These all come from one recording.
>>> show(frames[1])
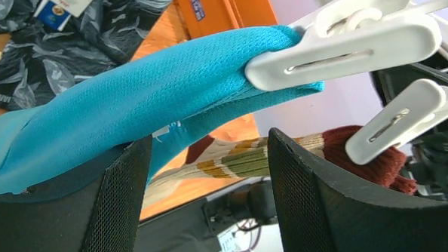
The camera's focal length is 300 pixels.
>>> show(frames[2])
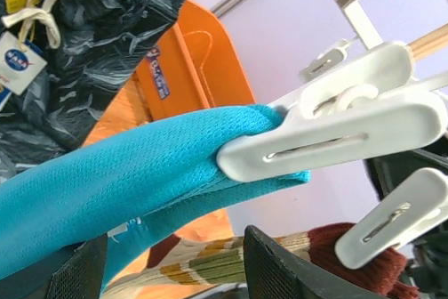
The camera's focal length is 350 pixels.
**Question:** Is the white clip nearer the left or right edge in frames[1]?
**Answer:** Right

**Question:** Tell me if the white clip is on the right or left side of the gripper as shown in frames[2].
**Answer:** Right

